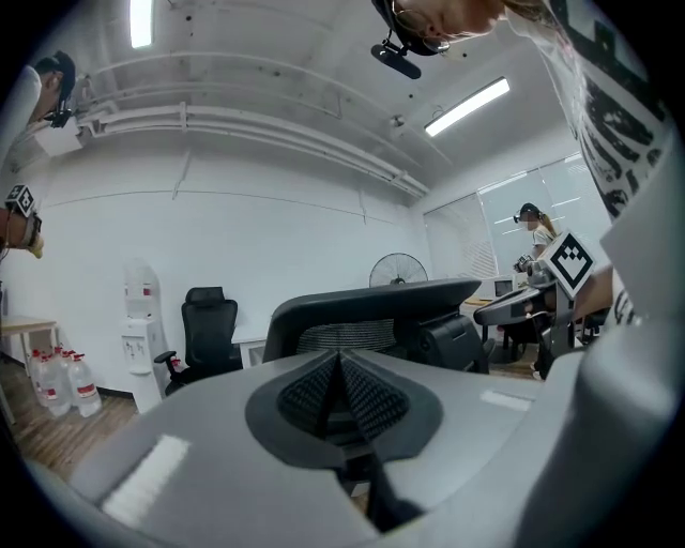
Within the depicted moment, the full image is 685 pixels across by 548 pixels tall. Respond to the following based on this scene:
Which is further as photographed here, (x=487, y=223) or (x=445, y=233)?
(x=445, y=233)

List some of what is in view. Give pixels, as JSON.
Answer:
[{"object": "backrest", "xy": [363, 304]}]

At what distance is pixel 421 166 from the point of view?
110.71 inches

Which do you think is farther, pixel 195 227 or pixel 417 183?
pixel 417 183

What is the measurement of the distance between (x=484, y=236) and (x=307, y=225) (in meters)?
2.796

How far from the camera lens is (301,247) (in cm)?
184.6

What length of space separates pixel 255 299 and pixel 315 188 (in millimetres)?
1630

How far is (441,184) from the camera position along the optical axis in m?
2.661

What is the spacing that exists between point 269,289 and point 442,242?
2992 mm

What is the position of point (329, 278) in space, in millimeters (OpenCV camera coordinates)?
(-144, 99, 1973)

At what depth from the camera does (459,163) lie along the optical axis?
7.599 ft

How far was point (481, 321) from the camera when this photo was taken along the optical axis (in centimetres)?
21.6

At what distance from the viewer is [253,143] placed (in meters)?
1.699

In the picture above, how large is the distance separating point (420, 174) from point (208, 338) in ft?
14.312

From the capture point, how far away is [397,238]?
287.5 cm

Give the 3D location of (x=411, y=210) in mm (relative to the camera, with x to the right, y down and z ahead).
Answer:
(1542, -1323, 3238)

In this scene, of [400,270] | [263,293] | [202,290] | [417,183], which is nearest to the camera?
[202,290]

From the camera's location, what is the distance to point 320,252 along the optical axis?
6.475 feet
